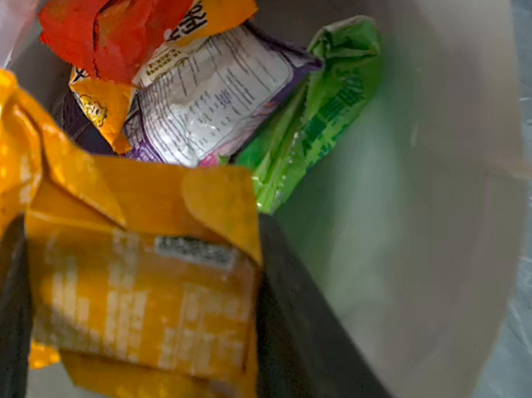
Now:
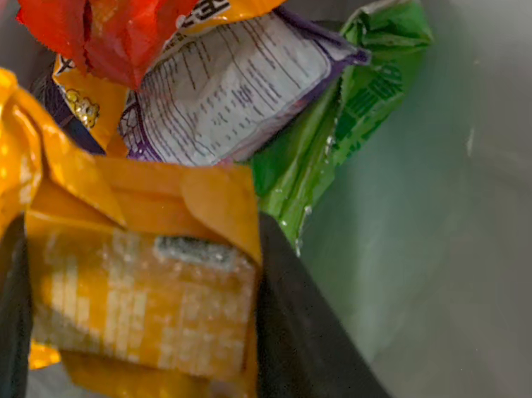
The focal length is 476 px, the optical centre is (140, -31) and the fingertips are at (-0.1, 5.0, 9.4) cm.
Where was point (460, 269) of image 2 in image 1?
[404, 241]
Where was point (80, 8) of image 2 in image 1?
[90, 25]
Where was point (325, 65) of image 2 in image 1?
[288, 72]
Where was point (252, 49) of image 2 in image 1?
[231, 60]
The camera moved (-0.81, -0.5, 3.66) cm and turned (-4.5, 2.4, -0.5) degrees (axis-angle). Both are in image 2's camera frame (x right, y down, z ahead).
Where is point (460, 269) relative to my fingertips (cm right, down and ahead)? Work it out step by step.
Same point in image 1: (404, 241)
Lens distortion: small
Corrected for the turn = (404, 241) rotated by (4.5, -2.4, 0.5) degrees = (367, 190)
Disparity in x = 367 − 460 = -93 px
Pixels from centre = 367 − 140 = 227 px
Depth = (focal length × move right − pixels from centre × move ahead) ÷ disparity = (476 × (-0.81) − 227 × 3.66) ÷ (-93) = (-385.56 − 830.82) ÷ (-93) = -1216.38 ÷ (-93) = 13.1 cm
Right of the camera ≈ 8.8 cm
Down from the camera ≈ 7.7 cm
From the fingertips = (right, down, depth) − fingertips = (8.8, 7.7, 13.1) − (-0.1, 5.0, 9.4) = (8.9, 2.7, 3.7) cm
Would the fingertips close on that exact spot? no
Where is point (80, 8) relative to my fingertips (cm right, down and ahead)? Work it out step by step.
Same point in image 1: (90, 25)
Lens distortion: small, but non-square pixels can throw off triangulation
Depth by eye ≈ 13.2 cm
Right of the camera = (x − centre x) × depth ÷ focal length = (80 − 140) × 13.2 ÷ 476 = -1.7 cm
Down from the camera = (y − centre y) × depth ÷ focal length = (8 − (-31)) × 13.2 ÷ 476 = 1.1 cm
From the fingertips = (right, down, depth) − fingertips = (-1.7, 1.1, 13.2) − (-0.1, 5.0, 9.4) = (-1.6, -3.9, 3.8) cm
Would the fingertips close on that exact spot? no
